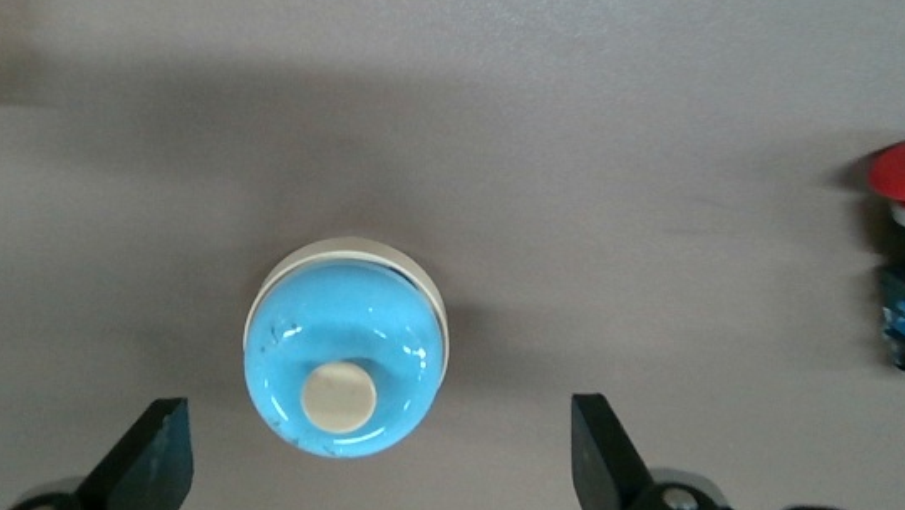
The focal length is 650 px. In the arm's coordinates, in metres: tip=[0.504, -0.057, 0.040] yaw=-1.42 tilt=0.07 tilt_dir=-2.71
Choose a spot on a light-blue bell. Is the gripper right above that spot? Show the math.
Light-blue bell: pixel (346, 333)
Where the gripper would land: (381, 391)
Error right in the image: about -0.009 m
Error up in the image: about 0.015 m
Image right, in the arm's axes = (cos(yaw), sin(yaw)) = (cos(-1.42), sin(-1.42)) = (0.150, -0.989)
Image up, in the arm's axes = (-sin(yaw), cos(yaw)) = (0.989, 0.150)
Move = error right * image right + error up * image up = -0.009 * (0.150, -0.989) + 0.015 * (0.989, 0.150) = (0.013, 0.011) m
New position = tip + move = (0.504, -0.057) + (0.013, 0.011) = (0.517, -0.046) m
Length of the move = sqrt(0.013^2 + 0.011^2) = 0.017 m
Lined up (within 0.02 m)? 0.017 < 0.02, so yes
